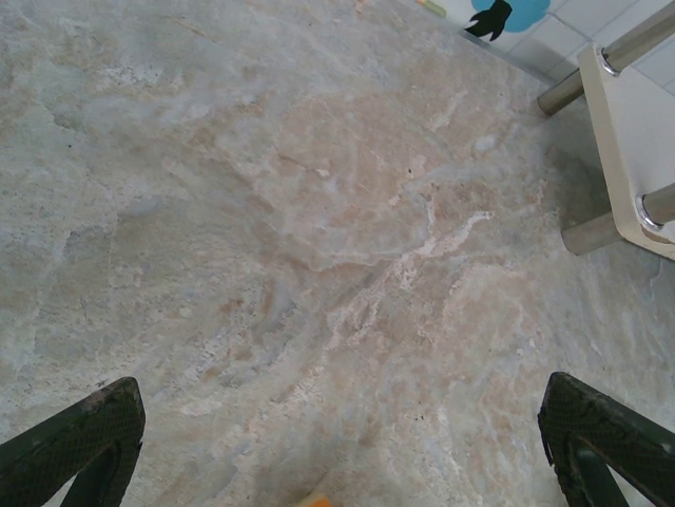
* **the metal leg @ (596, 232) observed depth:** 335 mm
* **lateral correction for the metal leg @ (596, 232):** Right
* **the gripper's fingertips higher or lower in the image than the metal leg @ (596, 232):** Lower
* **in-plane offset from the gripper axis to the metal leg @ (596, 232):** Right: 210 mm, down: 65 mm
